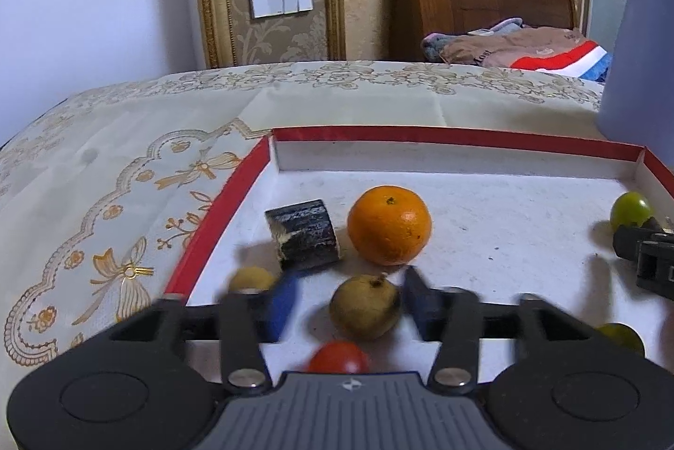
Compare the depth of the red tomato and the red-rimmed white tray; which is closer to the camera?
Between the red tomato and the red-rimmed white tray, the one more in the foreground is the red tomato.
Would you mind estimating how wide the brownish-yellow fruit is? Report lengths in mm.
The brownish-yellow fruit is roughly 29 mm across.
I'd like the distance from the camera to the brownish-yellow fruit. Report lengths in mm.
The brownish-yellow fruit has a depth from the camera of 135 mm.
